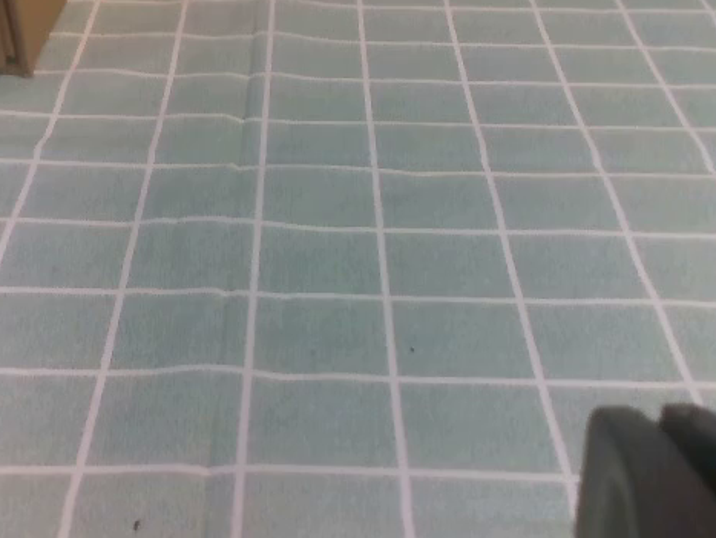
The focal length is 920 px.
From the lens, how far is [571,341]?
32.0cm

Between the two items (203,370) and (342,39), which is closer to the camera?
(203,370)

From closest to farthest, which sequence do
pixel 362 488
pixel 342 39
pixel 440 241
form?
1. pixel 362 488
2. pixel 440 241
3. pixel 342 39

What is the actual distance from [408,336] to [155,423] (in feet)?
0.30

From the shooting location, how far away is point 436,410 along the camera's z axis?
0.957ft

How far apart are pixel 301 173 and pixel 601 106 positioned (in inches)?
5.94

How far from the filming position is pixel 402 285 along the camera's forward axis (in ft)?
1.10

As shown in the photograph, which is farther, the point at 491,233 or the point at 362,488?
the point at 491,233

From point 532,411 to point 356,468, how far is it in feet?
0.20

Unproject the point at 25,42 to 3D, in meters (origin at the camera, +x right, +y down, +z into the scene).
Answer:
(-0.153, -0.104, 0.422)

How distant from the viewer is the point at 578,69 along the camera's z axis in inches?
18.38

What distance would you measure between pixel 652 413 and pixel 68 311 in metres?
0.20

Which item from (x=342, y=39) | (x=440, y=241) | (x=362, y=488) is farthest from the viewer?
(x=342, y=39)

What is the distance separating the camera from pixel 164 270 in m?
0.34

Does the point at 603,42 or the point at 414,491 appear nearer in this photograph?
the point at 414,491

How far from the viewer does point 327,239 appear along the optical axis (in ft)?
1.16

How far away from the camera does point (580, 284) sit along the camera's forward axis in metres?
0.34

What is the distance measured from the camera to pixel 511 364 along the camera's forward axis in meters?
0.31

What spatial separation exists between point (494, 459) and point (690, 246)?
0.450 feet

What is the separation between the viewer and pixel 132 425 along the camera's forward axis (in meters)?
0.28

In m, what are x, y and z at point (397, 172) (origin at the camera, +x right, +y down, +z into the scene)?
(0.017, -0.041, 0.391)

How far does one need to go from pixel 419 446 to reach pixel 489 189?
14.1 cm

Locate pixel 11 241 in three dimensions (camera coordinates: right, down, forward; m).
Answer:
(-0.130, -0.010, 0.342)
